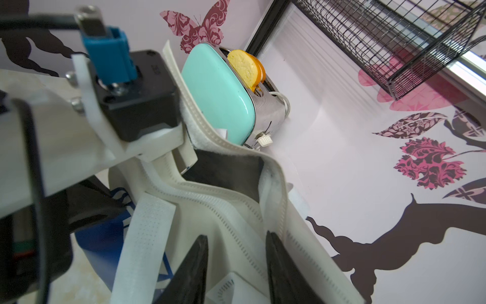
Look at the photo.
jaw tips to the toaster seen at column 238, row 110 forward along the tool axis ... 0.272 metres
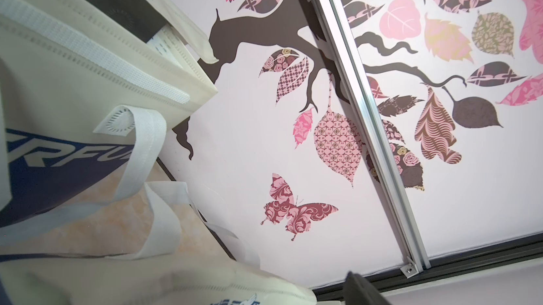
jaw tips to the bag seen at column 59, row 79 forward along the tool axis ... 0.059 metres
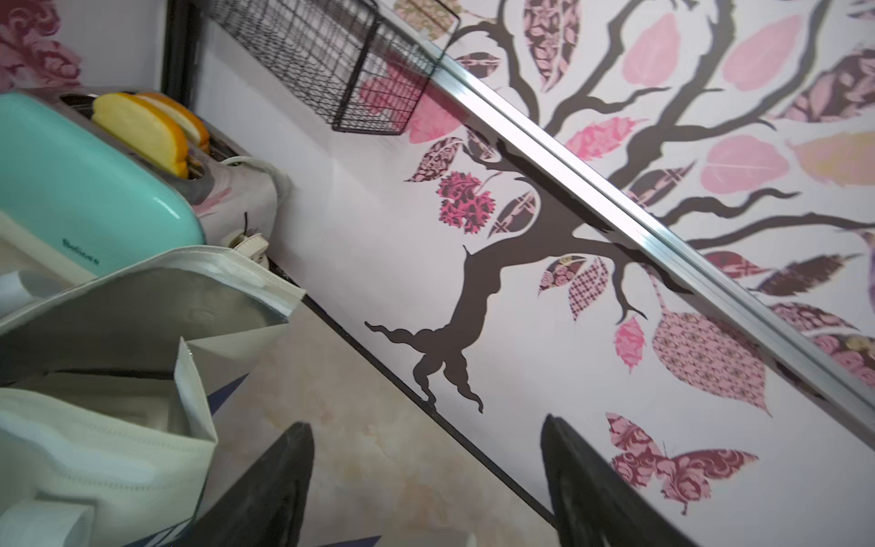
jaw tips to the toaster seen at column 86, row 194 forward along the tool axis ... 0.252 metres
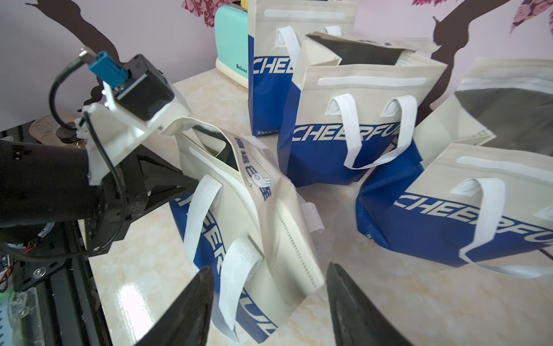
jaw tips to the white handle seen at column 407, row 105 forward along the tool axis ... 0.209 metres
